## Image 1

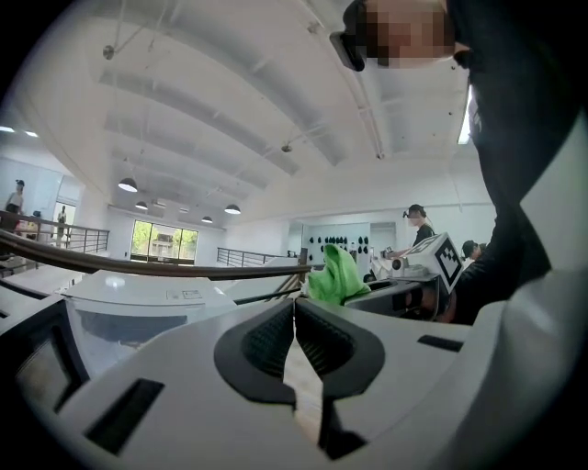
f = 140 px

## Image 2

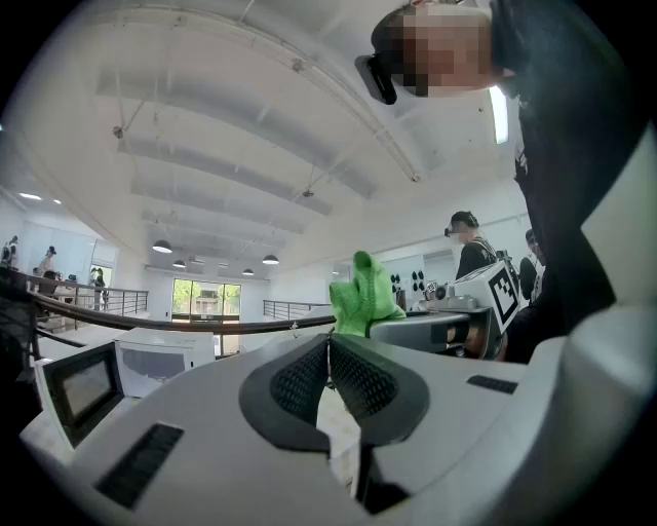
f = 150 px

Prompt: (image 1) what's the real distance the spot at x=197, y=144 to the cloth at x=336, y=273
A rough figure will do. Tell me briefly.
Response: About 4.5 meters apart.

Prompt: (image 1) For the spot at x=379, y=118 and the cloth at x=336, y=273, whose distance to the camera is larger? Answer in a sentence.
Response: I'd go with the spot at x=379, y=118.

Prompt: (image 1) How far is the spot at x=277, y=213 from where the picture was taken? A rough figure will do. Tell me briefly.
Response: Roughly 4.4 meters from the viewpoint.

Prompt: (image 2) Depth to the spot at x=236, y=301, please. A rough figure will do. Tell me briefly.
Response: 6.2 meters or so.

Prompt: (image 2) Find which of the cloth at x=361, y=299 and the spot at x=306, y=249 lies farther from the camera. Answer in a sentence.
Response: That's the spot at x=306, y=249.

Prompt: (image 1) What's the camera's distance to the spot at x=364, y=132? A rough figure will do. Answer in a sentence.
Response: The spot at x=364, y=132 sits about 2.2 meters away.

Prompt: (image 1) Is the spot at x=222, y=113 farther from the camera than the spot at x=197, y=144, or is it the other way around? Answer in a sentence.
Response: The spot at x=197, y=144 sits farther back.

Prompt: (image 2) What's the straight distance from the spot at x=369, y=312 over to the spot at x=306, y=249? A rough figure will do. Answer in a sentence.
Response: It's about 5.0 meters.

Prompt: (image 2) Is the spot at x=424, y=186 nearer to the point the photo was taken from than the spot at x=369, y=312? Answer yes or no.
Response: No.

